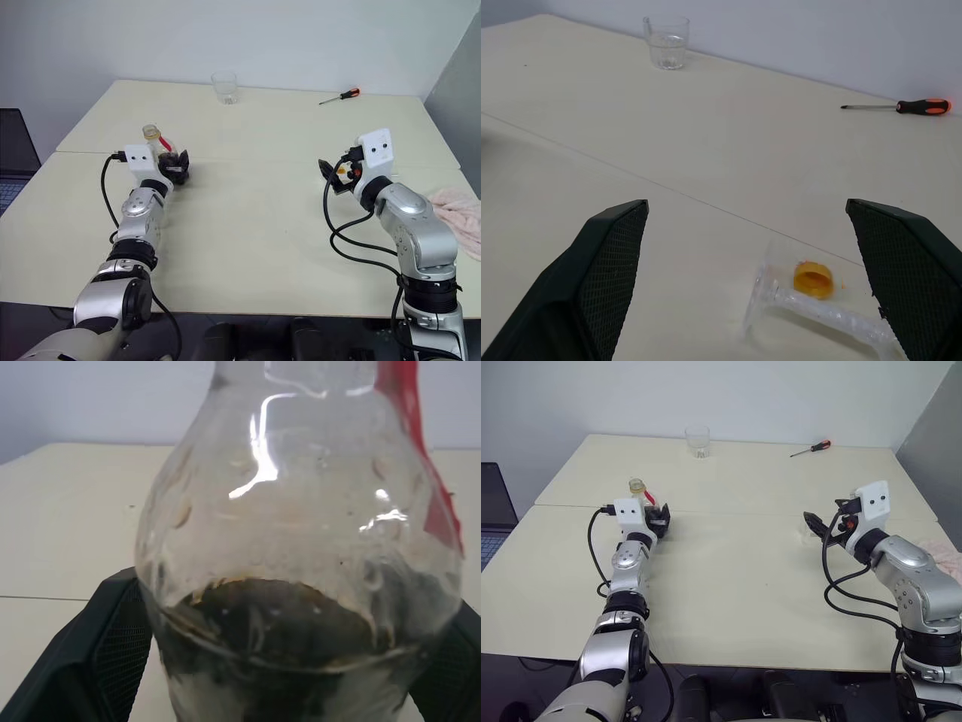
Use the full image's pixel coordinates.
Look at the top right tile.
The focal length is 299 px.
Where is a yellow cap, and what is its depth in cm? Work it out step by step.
Location: (812, 277)
Endpoints: (793, 272), (833, 285)
Size in the image = sqrt((833 - 793)^2 + (285 - 272)^2) = 42 px
Physical size: about 3.4 cm
Depth = focal length * physical size / size in the image = 299 * 3.4 / 42 = 24.2 cm
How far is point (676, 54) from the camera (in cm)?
52.6
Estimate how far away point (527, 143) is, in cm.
35.3
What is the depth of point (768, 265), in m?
0.26
